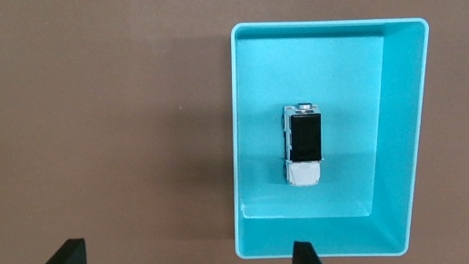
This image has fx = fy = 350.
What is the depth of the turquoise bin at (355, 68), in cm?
49.1
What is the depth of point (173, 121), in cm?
55.9
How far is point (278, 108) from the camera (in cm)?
55.2
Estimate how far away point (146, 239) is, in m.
0.602
